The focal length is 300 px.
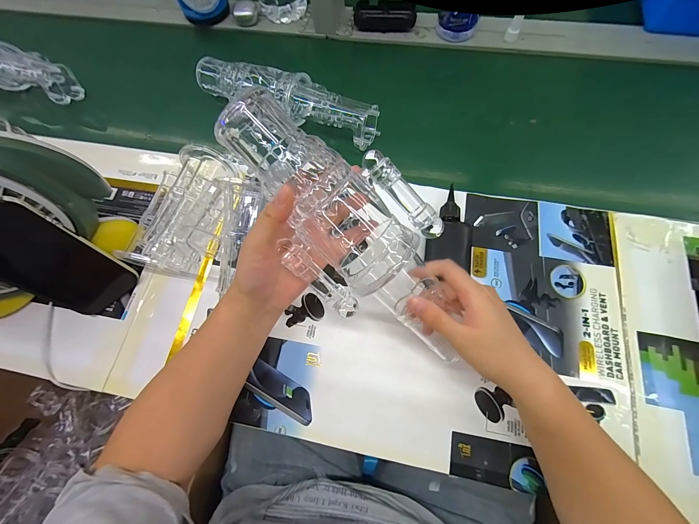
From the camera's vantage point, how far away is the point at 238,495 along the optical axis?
400 mm

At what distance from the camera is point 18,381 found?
0.511m

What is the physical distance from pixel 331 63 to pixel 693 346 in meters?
0.700

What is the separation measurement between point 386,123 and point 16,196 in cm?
59.8

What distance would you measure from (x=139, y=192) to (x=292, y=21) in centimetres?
42.1

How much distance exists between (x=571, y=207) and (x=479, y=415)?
0.973 ft

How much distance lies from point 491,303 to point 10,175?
1.493ft

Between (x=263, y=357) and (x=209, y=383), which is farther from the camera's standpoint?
(x=263, y=357)

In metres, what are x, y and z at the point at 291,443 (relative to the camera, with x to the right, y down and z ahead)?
(-0.083, 0.262, 0.426)

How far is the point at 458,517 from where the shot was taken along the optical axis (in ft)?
1.250

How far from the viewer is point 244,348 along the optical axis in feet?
0.909

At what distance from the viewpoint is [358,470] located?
0.467 metres

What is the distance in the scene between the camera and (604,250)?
374 millimetres

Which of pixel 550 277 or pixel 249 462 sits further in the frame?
pixel 249 462

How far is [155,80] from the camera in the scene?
2.430 feet

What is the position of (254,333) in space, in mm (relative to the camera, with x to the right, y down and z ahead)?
(-89, 67, 275)

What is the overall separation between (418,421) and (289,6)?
2.385 feet

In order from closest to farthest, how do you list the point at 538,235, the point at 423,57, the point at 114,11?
1. the point at 538,235
2. the point at 423,57
3. the point at 114,11

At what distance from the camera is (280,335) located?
351mm

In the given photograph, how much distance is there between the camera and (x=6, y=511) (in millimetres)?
487

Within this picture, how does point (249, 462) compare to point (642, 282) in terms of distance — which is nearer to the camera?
point (642, 282)

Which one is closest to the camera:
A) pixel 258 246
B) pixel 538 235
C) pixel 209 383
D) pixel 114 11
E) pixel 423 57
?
pixel 258 246

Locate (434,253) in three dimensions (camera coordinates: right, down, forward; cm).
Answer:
(10.7, -1.1, 37.0)
